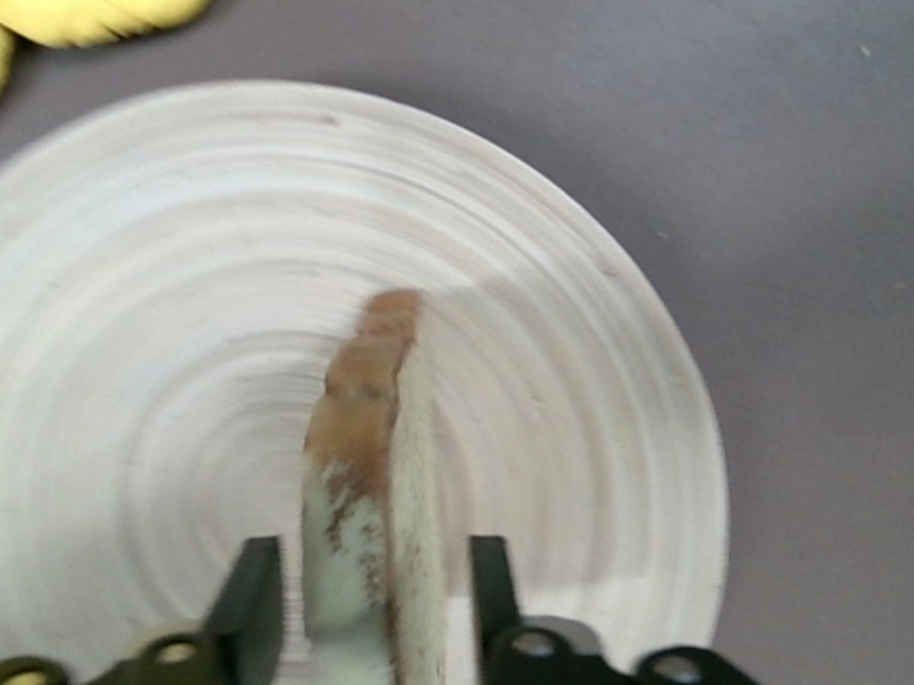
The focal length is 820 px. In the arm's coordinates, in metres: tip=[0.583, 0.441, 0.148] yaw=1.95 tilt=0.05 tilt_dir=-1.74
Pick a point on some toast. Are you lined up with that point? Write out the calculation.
Toast: at (364, 534)
Going straight down, the gripper lands at: (373, 578)
Error right in the picture ~ 0.001 m
Error up in the picture ~ 0.018 m
Picture right, in the arm's axes = (cos(yaw), sin(yaw)) = (cos(1.95), sin(1.95)) = (-0.370, 0.929)
Picture up, in the arm's axes = (-sin(yaw), cos(yaw)) = (-0.929, -0.370)
Move = error right * picture right + error up * picture up = 0.001 * (-0.370, 0.929) + 0.018 * (-0.929, -0.370) = (-0.017, -0.006) m
Goal = tip + move = (0.583, 0.441) + (-0.017, -0.006) = (0.566, 0.435) m
Distance to move = sqrt((-0.017)**2 + (-0.006)**2) = 0.018 m
Lined up (within 0.02 m)? 0.018 < 0.02, so yes
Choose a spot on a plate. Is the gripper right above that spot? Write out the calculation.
Plate: at (68, 408)
Going straight down, the gripper lands at: (373, 578)
Error right in the picture ~ -0.123 m
Error up in the picture ~ 0.004 m
Picture right, in the arm's axes = (cos(yaw), sin(yaw)) = (cos(1.95), sin(1.95)) = (-0.370, 0.929)
Picture up, in the arm's axes = (-sin(yaw), cos(yaw)) = (-0.929, -0.370)
Move = error right * picture right + error up * picture up = -0.123 * (-0.370, 0.929) + 0.004 * (-0.929, -0.370) = (0.042, -0.116) m
Goal = tip + move = (0.583, 0.441) + (0.042, -0.116) = (0.625, 0.325) m
Distance to move = sqrt(0.042**2 + (-0.116)**2) = 0.123 m
Lined up (within 0.02 m)? 0.123 >= 0.02, so no
